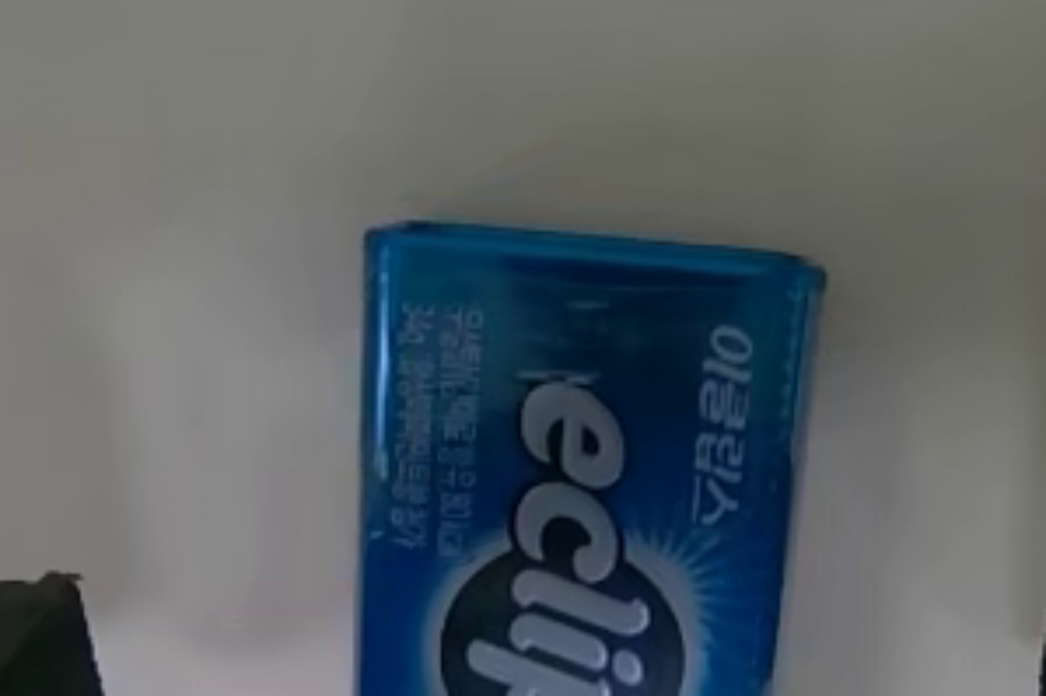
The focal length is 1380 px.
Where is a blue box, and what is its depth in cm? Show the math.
Pixel: (585, 403)
Opposite edges: (359, 629), (770, 665)
Apparent size = √((770 − 359)² + (665 − 629)²) = 413 px
Physical size ≈ 3.6 cm
Distance = focal length × physical size ÷ apparent size = 1380 × 3.6 ÷ 413 = 12.0 cm
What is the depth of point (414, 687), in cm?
12.1
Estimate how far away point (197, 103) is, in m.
0.13
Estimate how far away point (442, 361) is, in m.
0.12
